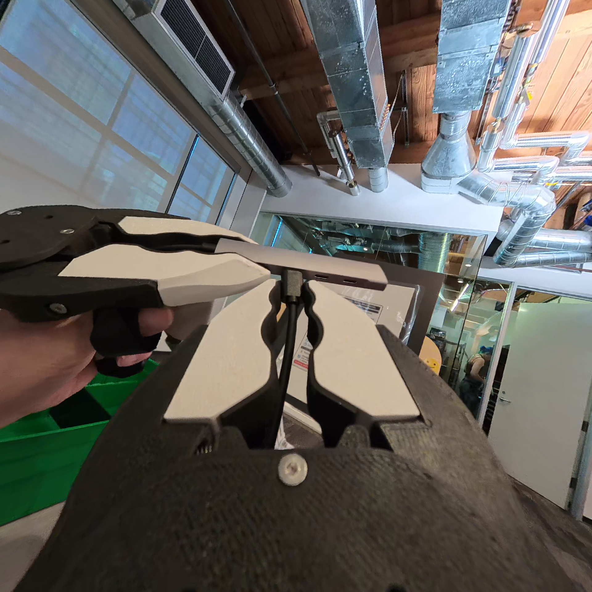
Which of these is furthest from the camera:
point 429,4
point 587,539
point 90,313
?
point 587,539

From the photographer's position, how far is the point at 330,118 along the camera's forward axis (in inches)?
94.32

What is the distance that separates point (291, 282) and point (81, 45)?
3.320m

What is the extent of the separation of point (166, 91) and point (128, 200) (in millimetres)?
1199

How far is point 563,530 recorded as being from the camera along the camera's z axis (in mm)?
2243

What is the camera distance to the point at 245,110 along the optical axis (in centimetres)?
309.4

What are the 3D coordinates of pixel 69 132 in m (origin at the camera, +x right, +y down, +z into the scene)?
(-1.931, -1.396, 2.120)

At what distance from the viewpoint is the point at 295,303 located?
0.136 metres

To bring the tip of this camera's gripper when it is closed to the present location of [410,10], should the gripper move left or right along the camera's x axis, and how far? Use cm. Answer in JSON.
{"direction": "right", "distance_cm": 85.9}

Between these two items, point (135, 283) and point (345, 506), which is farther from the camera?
point (135, 283)

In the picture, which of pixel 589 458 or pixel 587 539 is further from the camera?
pixel 589 458

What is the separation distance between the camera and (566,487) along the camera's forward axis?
9.008 ft

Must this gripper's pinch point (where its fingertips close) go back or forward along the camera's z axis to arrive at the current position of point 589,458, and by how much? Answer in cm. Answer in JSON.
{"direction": "forward", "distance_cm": 249.2}

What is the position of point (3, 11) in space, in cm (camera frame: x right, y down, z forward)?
(-199.9, -194.6, 169.7)

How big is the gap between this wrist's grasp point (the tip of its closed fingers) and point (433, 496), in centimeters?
11.2

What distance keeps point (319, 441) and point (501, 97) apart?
2.326m

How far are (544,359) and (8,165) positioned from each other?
5908mm

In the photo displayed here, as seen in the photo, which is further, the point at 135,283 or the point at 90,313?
the point at 90,313

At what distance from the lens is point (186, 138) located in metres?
2.966

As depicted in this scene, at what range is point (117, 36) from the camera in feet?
7.071

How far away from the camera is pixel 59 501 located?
0.286m

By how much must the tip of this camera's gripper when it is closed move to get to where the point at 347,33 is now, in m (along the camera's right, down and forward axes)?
(0.312, -1.583, 1.357)

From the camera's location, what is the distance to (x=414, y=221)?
9.004 feet

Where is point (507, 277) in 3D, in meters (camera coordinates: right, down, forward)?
(2.810, -0.244, 3.297)

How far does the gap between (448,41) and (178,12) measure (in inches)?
72.06

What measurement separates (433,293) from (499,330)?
3.687 meters

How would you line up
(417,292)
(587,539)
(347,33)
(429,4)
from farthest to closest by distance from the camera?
(587,539) → (429,4) → (347,33) → (417,292)
